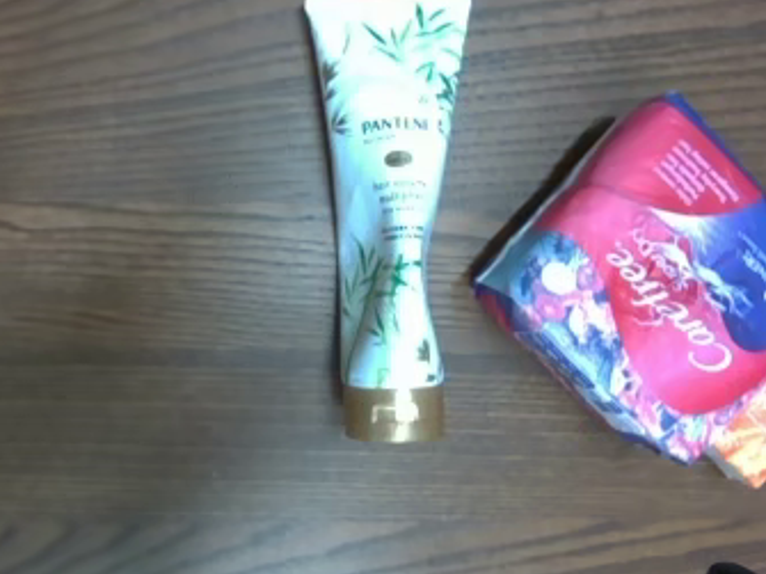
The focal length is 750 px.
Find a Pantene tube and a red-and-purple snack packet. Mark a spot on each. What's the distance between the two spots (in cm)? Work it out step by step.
Pantene tube: pixel (385, 33), depth: about 34.5 cm
Red-and-purple snack packet: pixel (664, 284), depth: about 32.4 cm
Difference in the image plane: about 16.8 cm
Depth difference = 34.5 - 32.4 = 2.1 cm
Distance = sqrt(difference in the image plane^2 + depth difference^2) = sqrt(16.8^2 + 2.1^2) = 16.9 cm
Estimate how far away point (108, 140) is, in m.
0.363
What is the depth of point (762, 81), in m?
0.382
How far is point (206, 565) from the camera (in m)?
0.391
